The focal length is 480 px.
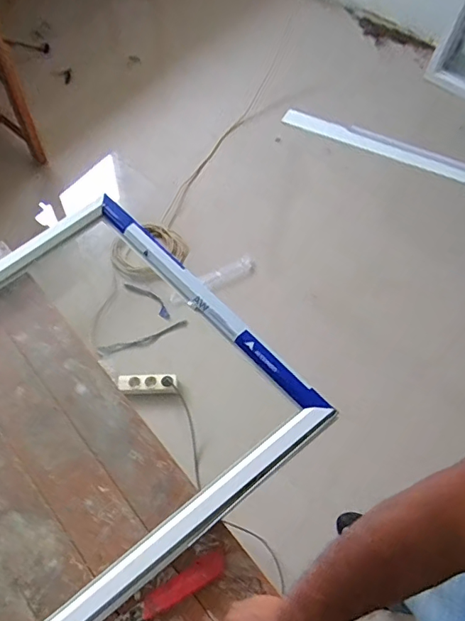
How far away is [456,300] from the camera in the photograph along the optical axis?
181.7 centimetres

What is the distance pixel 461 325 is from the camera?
1.797 m

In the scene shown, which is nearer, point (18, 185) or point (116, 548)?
point (116, 548)

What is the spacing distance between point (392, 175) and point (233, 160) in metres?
0.565

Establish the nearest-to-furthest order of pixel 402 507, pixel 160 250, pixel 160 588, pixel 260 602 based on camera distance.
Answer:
1. pixel 402 507
2. pixel 260 602
3. pixel 160 588
4. pixel 160 250

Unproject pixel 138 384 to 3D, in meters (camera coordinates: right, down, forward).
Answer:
(-0.294, 0.234, 1.437)

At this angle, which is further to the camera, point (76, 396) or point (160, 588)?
point (76, 396)

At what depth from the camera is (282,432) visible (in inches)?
28.07

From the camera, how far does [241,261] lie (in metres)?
1.705

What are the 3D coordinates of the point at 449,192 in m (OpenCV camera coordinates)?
(0.734, -0.364, 1.916)

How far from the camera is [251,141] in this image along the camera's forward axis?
77.94 inches

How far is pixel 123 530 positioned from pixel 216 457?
28.24 inches

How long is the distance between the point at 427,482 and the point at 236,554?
347mm

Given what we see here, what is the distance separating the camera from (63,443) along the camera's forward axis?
69.8 centimetres

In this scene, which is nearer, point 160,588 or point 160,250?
point 160,588

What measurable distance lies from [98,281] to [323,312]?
2.747ft

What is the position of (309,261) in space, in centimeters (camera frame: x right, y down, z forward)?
(27.6, -15.3, 195.9)

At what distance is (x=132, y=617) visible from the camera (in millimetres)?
553

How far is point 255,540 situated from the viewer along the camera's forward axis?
1179 millimetres

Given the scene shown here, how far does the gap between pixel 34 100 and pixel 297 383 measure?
202.2 cm

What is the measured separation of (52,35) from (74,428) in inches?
81.01

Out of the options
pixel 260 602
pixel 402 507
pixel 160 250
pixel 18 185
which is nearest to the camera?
pixel 402 507

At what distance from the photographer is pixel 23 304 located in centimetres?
84.3
